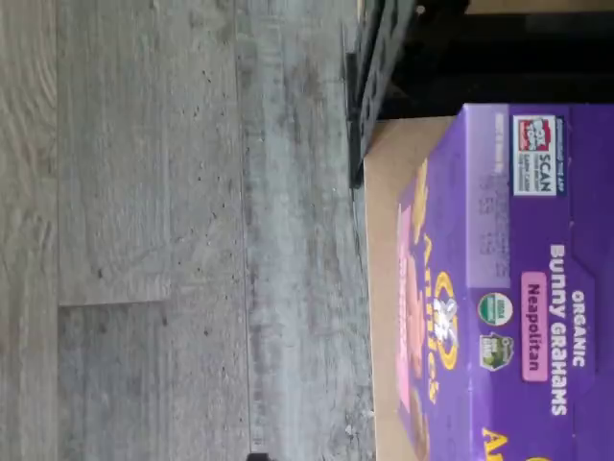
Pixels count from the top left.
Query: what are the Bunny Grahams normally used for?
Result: They're a snack for eating.
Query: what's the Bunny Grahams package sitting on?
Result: a tan, cardboard-like surface
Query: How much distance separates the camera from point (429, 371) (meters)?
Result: About 0.236 metres
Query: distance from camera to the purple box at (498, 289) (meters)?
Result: About 0.173 metres
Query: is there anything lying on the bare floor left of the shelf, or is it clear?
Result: The visible floor there looks clear.
